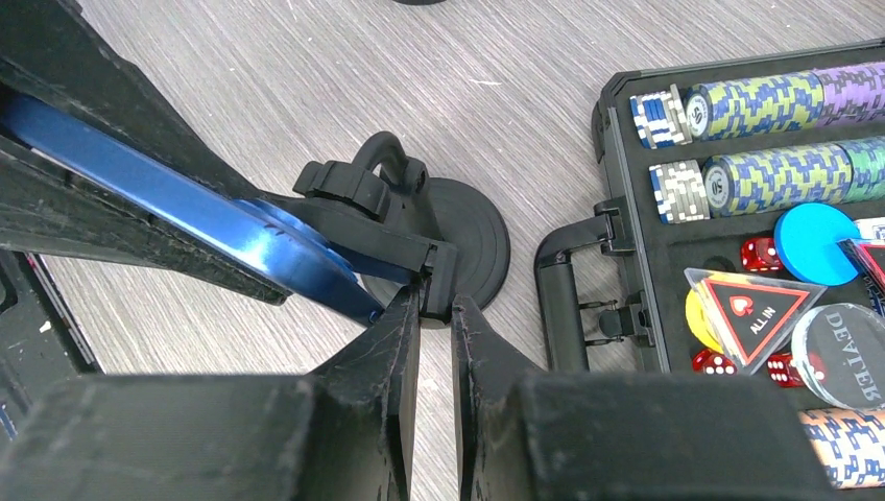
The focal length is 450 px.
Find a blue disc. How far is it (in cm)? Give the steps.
Location: (812, 227)
Edge pixels: (815, 283), (818, 203)
Apparent size = sqrt((818 - 815)^2 + (283 - 203)^2) = 80 px
Real size ≈ 4.9 cm
Depth = focal length * real size / apparent size = 450 * 4.9 / 80 = 27.6 cm
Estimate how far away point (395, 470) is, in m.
0.077
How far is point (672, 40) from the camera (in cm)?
36.6
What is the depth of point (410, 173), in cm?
19.1
